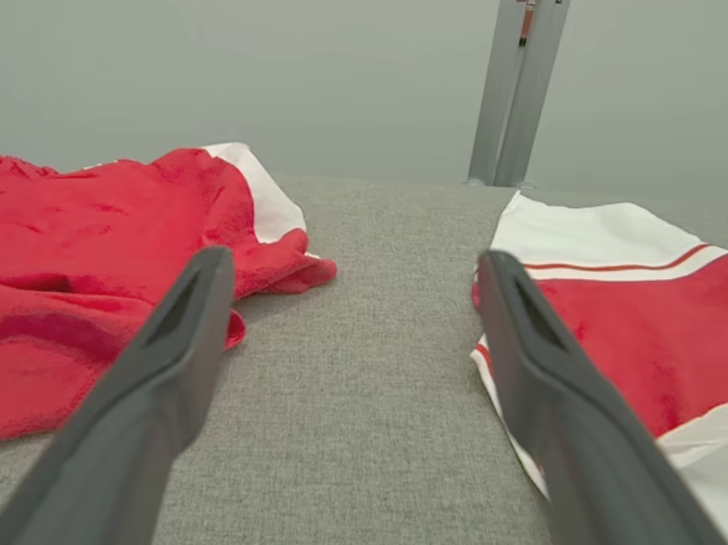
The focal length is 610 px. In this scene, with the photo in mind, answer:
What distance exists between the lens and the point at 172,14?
0.667 metres

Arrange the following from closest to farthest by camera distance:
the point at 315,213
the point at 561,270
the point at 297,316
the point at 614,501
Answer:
1. the point at 614,501
2. the point at 297,316
3. the point at 561,270
4. the point at 315,213

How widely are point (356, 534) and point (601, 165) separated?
68.9cm

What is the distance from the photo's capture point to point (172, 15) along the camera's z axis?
66.8 cm

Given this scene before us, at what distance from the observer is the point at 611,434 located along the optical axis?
72 mm

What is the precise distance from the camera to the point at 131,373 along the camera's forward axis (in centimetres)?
7.9

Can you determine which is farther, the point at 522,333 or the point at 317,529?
the point at 317,529

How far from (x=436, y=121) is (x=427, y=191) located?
1.059 feet

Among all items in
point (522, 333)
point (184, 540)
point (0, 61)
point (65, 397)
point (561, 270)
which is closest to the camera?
point (522, 333)

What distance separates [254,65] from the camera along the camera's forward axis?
0.703 m

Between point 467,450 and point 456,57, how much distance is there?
1.854ft

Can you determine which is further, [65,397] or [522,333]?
[65,397]

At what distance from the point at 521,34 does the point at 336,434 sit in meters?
0.603

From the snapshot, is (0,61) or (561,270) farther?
(0,61)

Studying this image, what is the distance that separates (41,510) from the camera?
2.47 inches

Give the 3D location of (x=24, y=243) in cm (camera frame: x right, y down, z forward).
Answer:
(-17.7, -1.5, 30.7)

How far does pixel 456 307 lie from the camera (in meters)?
0.327

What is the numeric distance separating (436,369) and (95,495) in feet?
0.756

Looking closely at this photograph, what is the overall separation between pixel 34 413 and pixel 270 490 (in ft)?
0.320

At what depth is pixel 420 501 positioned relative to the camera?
23.2 centimetres

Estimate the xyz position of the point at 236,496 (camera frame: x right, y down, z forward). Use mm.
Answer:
(-47, 82, 226)

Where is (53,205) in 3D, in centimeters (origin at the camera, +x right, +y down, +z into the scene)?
(-17.7, -3.8, 33.6)

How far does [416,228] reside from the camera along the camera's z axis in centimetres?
40.1
